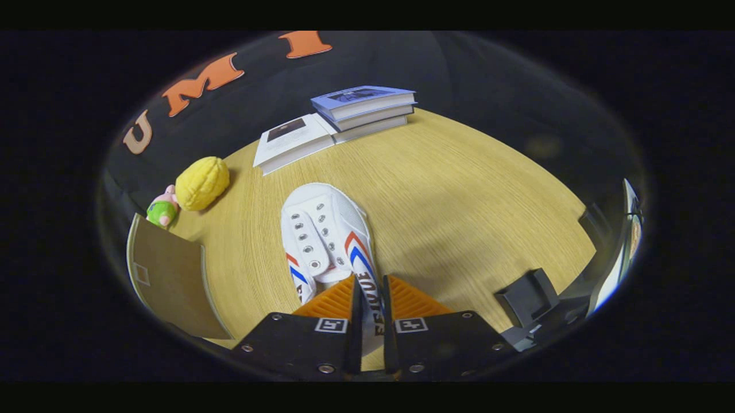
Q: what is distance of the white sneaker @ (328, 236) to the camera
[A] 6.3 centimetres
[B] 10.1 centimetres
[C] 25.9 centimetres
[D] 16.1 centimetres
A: [D]
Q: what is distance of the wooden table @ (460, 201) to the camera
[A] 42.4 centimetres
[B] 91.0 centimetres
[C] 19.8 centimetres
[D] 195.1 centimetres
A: [C]
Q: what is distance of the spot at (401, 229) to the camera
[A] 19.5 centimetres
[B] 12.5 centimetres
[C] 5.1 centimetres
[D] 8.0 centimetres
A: [A]
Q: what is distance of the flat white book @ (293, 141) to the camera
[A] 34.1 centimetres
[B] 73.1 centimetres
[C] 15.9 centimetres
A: [A]
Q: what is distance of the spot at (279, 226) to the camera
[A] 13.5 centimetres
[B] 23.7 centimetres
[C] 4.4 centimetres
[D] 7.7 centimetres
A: [B]
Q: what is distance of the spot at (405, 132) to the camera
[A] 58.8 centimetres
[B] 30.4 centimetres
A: [B]
